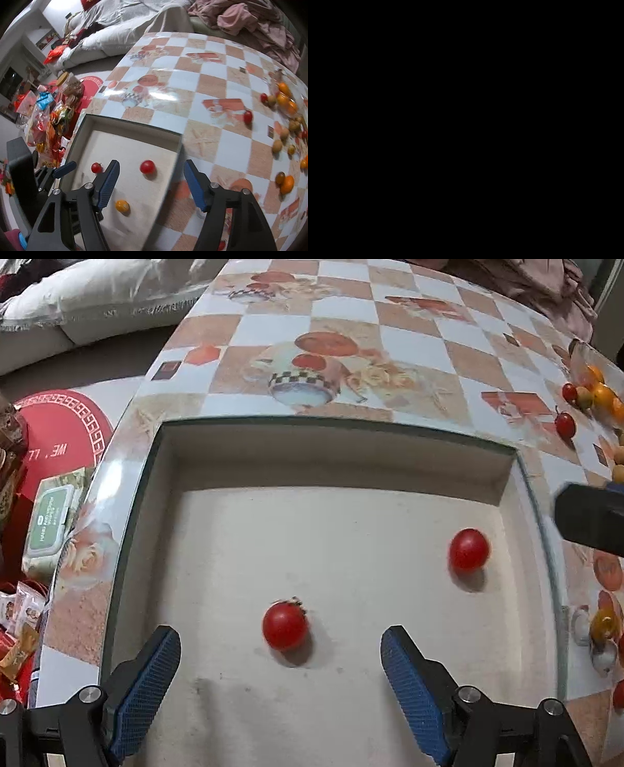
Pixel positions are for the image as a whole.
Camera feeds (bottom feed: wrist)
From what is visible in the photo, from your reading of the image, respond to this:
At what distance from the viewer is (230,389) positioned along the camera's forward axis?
21.3 centimetres

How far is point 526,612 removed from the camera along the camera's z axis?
0.142m

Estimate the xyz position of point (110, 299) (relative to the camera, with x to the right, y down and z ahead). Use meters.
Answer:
(-0.651, -0.763, 0.738)

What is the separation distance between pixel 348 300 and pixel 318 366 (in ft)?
0.463

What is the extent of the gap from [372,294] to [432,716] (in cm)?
39.5

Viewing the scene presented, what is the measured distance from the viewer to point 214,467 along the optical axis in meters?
0.179

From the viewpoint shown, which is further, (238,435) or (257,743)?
(238,435)

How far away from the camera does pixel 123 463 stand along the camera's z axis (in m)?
0.181

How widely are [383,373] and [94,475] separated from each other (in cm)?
22.5

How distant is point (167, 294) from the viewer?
2.540 ft

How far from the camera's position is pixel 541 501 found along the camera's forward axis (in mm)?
191

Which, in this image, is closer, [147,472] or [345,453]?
[147,472]

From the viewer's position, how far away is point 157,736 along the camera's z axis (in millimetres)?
108

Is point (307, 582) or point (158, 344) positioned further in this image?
point (158, 344)

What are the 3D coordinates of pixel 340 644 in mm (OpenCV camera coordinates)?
(14, 60, 137)

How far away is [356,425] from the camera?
6.35 inches

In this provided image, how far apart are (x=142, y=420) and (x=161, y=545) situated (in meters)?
0.104
